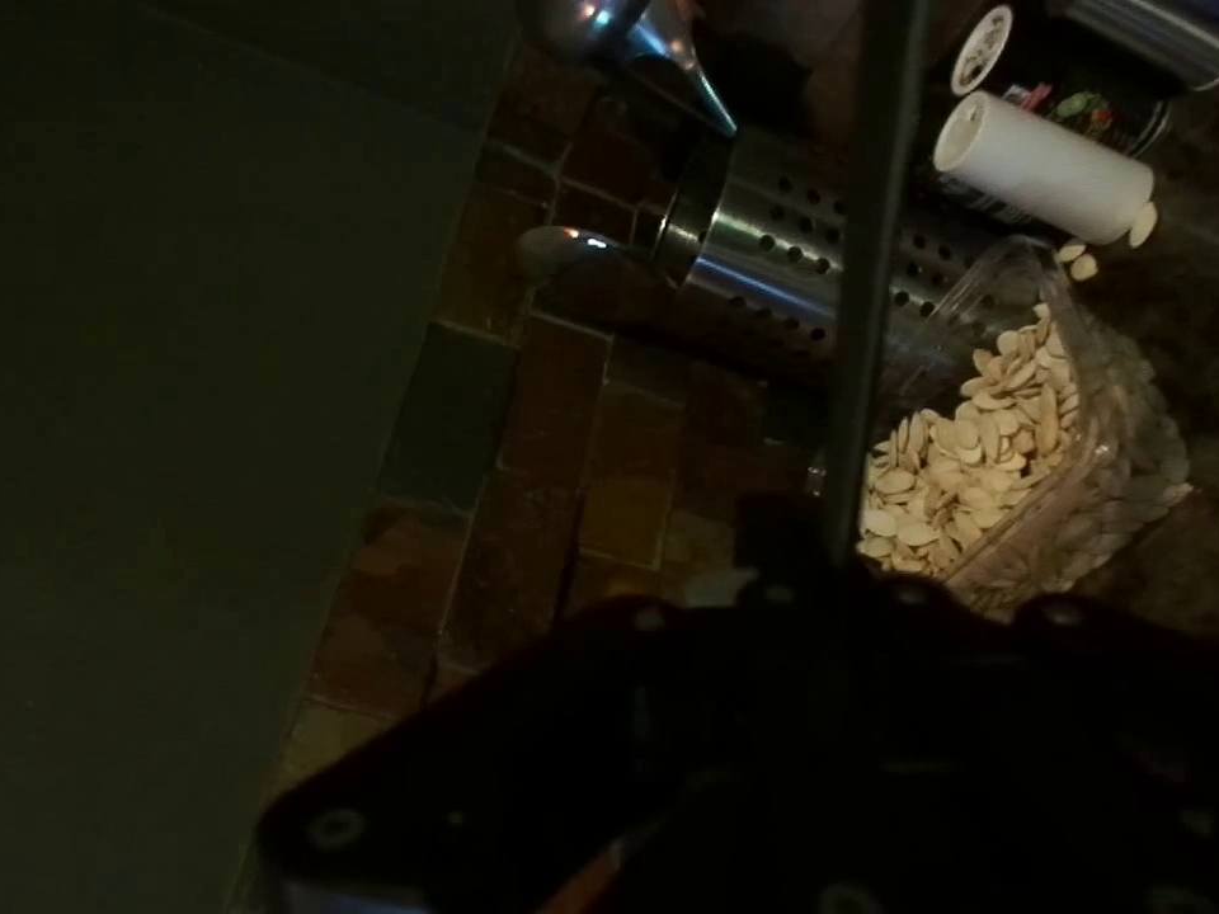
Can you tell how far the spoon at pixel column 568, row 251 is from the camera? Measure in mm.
444 mm.

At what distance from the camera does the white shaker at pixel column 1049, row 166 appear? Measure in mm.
That's 421 mm.

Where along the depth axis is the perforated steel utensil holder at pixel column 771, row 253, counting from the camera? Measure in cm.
Roughly 45.0 cm from the viewpoint.

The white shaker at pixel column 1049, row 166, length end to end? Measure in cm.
Around 9.8 cm long.

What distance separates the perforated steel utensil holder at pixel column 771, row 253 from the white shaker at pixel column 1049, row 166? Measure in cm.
Straight line: 12.8 cm.

